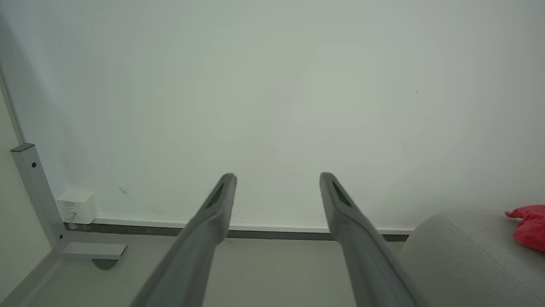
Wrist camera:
Check which of the surface at (382, 32) and the surface at (364, 253) is farther from the camera.

the surface at (382, 32)

Check which of the surface at (417, 148) and the surface at (101, 266) is farther from the camera.

the surface at (417, 148)

Please report the distance between the lens and the surface at (55, 149). Report lengths in centimeters.

~58 cm

please estimate depth for the surface at (90, 67)
Report lengths in centimeters.

~50 cm

